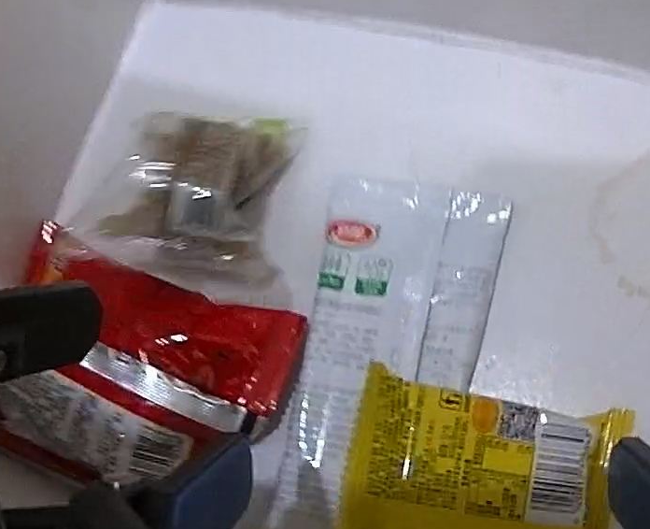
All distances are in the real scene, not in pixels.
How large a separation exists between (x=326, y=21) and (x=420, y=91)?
0.171 ft

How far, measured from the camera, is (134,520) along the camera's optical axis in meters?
0.083

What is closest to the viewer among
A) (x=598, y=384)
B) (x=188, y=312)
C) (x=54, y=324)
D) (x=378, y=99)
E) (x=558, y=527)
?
(x=54, y=324)

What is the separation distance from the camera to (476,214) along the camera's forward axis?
0.236 m

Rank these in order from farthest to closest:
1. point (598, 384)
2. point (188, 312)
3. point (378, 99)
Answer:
point (378, 99), point (188, 312), point (598, 384)

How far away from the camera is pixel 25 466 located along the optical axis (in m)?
0.237

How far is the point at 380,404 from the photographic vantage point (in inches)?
7.88

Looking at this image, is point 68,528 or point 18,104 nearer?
point 68,528

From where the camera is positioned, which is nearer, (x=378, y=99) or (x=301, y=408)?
(x=301, y=408)

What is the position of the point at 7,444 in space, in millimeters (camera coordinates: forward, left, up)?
(238, 122, -65)

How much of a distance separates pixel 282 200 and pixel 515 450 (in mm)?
122

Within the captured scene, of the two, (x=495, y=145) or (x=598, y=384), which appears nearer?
(x=598, y=384)

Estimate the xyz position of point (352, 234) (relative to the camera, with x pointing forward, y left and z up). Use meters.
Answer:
(0.242, -0.009, 0.010)

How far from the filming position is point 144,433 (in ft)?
0.717

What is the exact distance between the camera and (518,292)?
226 millimetres

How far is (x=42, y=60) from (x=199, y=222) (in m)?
0.094

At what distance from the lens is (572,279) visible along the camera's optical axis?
22.3cm

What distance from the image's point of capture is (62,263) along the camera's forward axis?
0.258m

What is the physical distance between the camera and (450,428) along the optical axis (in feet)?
0.644

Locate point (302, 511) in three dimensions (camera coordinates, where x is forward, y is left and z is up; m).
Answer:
(0.217, 0.009, -0.080)

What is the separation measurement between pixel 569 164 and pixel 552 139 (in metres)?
0.011

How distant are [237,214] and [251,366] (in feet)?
0.186

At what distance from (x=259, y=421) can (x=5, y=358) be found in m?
0.106
